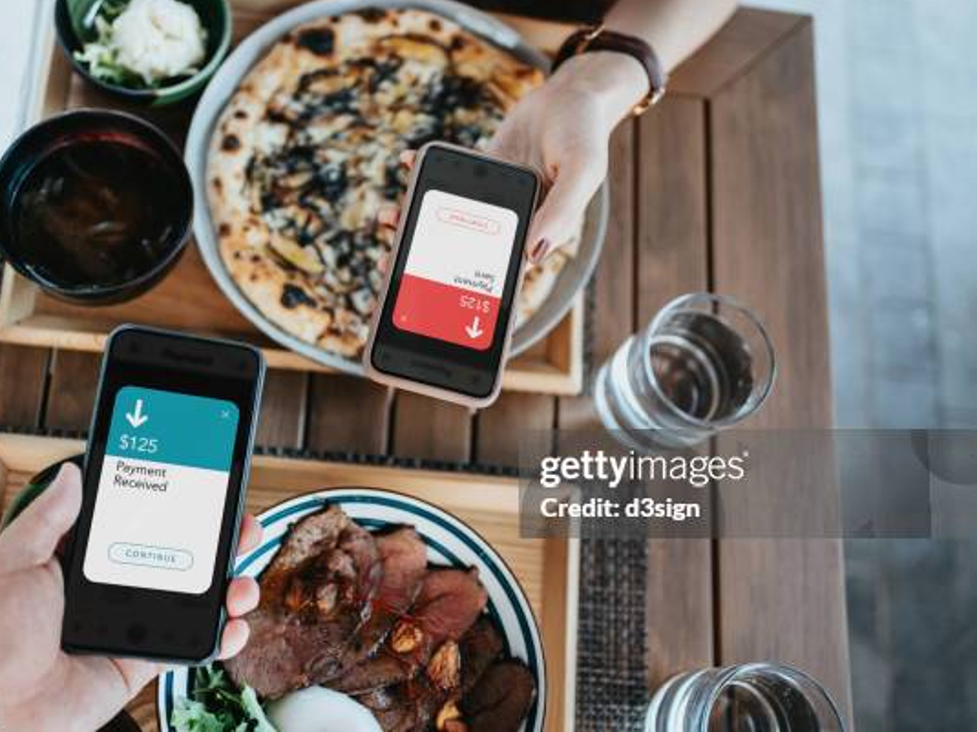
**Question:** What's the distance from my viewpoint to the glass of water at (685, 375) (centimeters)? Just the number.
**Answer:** 79.6

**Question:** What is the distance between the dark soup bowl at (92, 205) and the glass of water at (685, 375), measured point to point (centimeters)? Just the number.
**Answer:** 36.0

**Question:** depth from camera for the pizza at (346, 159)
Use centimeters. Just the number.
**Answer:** 78.9

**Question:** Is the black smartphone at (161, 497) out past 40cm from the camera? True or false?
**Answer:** true

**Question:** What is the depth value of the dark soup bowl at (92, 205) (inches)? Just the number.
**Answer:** 28.9

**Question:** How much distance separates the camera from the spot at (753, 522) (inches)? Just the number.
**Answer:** 31.1

